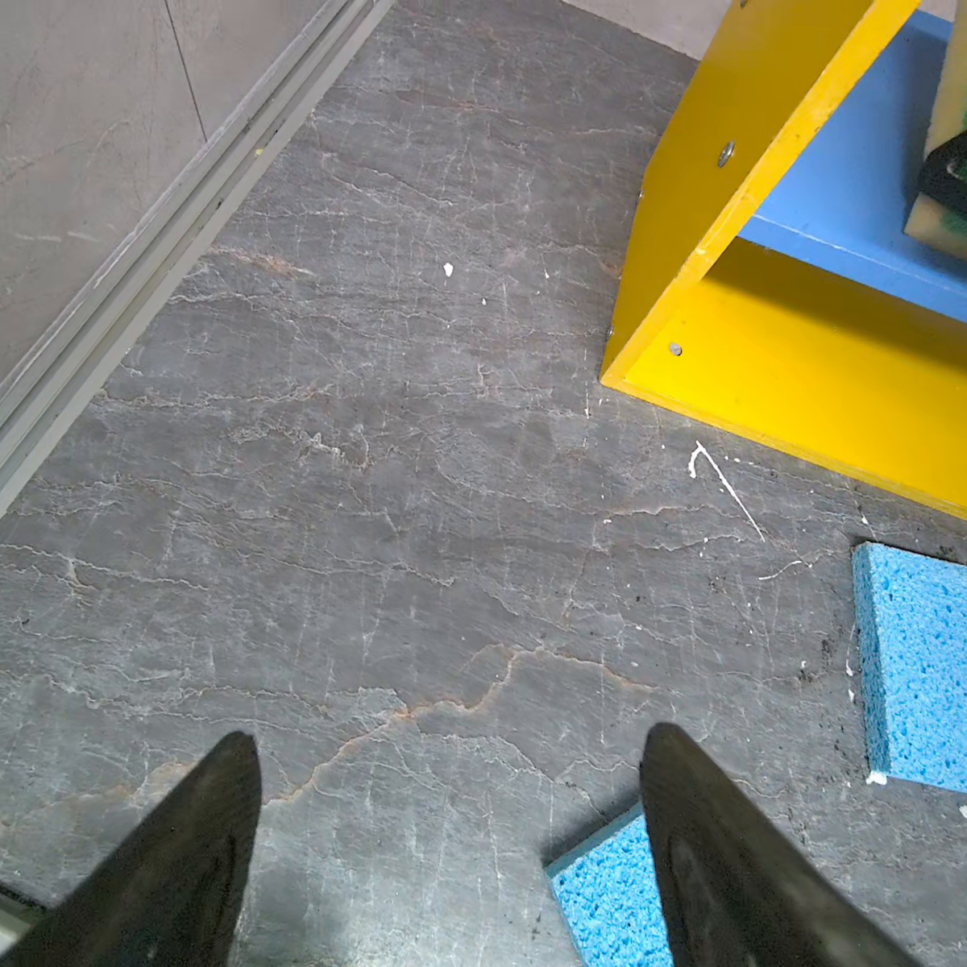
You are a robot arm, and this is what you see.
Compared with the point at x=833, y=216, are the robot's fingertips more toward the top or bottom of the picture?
Bottom
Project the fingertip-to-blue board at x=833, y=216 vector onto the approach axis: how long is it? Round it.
19 cm
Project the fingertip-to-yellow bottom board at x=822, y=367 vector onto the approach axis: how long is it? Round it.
30 cm
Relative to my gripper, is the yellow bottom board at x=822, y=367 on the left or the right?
Right
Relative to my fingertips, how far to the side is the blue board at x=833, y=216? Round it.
Right by 17 cm
